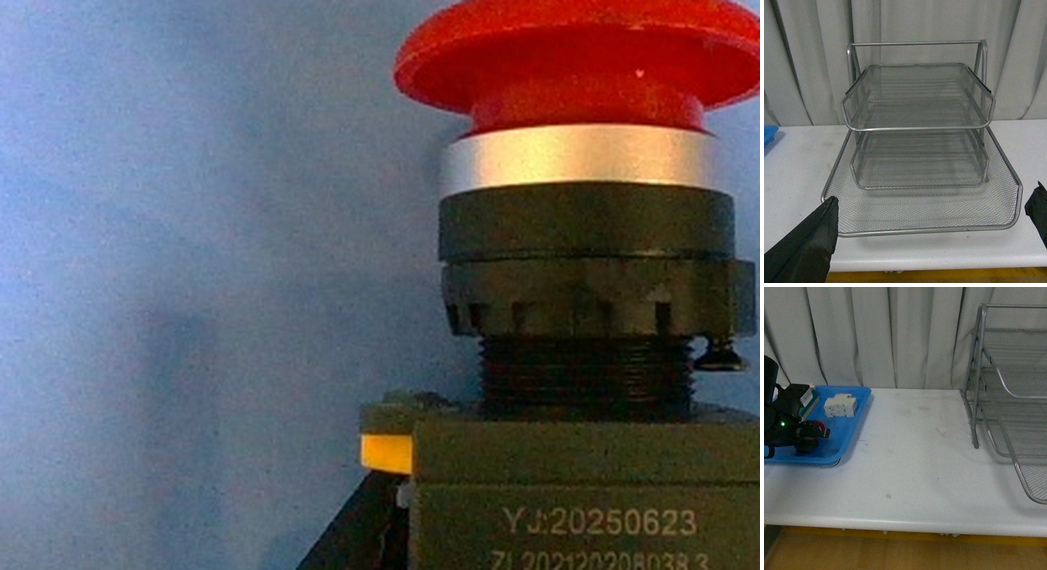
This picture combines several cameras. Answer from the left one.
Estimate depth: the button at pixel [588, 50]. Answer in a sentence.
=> From the lens, the button at pixel [588, 50] is about 8.0 cm away.
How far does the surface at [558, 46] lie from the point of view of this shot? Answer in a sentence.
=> In camera coordinates, the surface at [558, 46] has a depth of 8.0 cm.
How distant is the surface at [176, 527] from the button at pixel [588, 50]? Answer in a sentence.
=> The real-world distance between the button at pixel [588, 50] and the surface at [176, 527] is approximately 7.6 cm.
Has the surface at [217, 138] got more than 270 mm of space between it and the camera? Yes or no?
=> No
